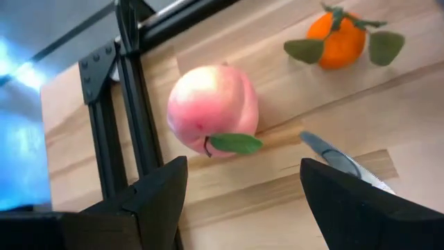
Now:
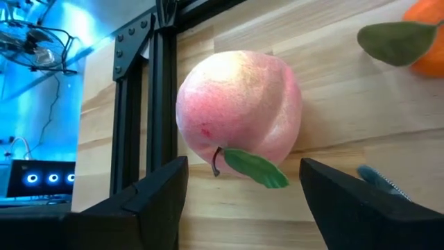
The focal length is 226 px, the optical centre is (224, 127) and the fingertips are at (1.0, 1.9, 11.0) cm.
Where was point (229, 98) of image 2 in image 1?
[212, 100]
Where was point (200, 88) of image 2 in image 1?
[189, 96]
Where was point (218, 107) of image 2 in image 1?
[205, 108]
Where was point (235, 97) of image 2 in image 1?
[216, 99]
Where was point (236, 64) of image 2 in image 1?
[211, 77]
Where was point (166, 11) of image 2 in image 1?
[130, 38]
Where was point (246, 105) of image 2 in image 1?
[224, 103]
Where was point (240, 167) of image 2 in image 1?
[225, 146]
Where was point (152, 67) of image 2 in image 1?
[124, 87]
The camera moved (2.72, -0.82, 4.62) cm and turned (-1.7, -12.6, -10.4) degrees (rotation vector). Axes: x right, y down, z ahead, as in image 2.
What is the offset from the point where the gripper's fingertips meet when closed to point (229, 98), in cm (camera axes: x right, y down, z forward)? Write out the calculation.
In image 1: (212, 100)
Lens distortion: small
With the camera's turn undone = (212, 100) rotated by (1.7, 12.6, 10.4) degrees = (268, 96)
Shift in x = 268 - 229 = 39 px
Pixels from centre = 268 - 224 = 44 px
Depth = (focal length × move right - pixels from centre × move ahead) / shift = (226 × 2.72 - 44 × 4.62) / 39 = (614.72 - 203.28) / 39 = 411.44 / 39 = 10.5 cm
Right of the camera = (x - centre x) × depth / focal length = (229 - 224) × 10.5 / 226 = 0.2 cm
Down from the camera = (y - centre y) × depth / focal length = (98 - 127) × 10.5 / 226 = -1.3 cm
Offset = (right, down, depth) - fingertips = (0.2, -1.3, 10.5) - (1.0, 1.9, 11.0) = (-0.8, -3.2, -0.5) cm
If I closed now, would that point be between the fingertips? no
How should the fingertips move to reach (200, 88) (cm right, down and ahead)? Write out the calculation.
In image 1: (189, 96)
Lens distortion: small
With the camera's turn undone = (189, 96) rotated by (1.7, 12.6, 10.4) degrees = (245, 88)
Shift in x = 245 - 200 = 45 px
Pixels from centre = 245 - 224 = 21 px
Depth = (focal length × move right - pixels from centre × move ahead) / shift = (226 × 2.72 - 21 × 4.62) / 45 = (614.72 - 97.02) / 45 = 517.7 / 45 = 11.5 cm
Right of the camera = (x - centre x) × depth / focal length = (200 - 224) × 11.5 / 226 = -1.2 cm
Down from the camera = (y - centre y) × depth / focal length = (88 - 127) × 11.5 / 226 = -2.0 cm
Offset = (right, down, depth) - fingertips = (-1.2, -2.0, 11.5) - (1.0, 1.9, 11.0) = (-2.2, -3.9, 0.5) cm
If I closed now, would that point be between the fingertips? no
